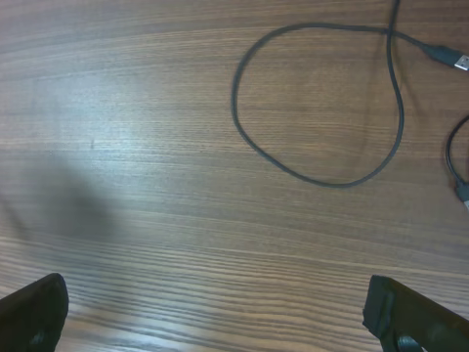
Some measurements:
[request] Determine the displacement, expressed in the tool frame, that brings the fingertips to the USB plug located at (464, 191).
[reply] right: 252 millimeters, down: 79 millimeters, forward: 220 millimeters
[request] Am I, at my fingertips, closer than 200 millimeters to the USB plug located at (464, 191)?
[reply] no
